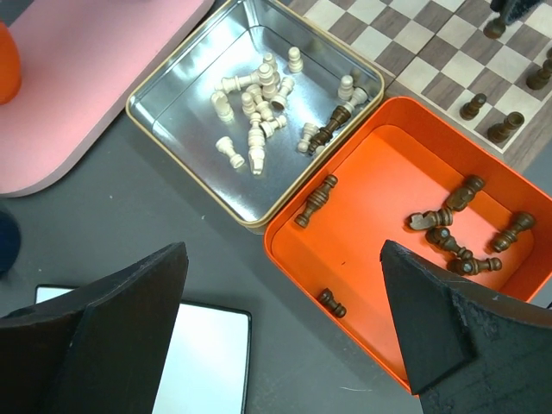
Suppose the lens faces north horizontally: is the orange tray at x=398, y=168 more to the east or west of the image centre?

East.

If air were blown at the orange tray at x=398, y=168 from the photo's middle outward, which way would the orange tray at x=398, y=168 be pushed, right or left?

Right.

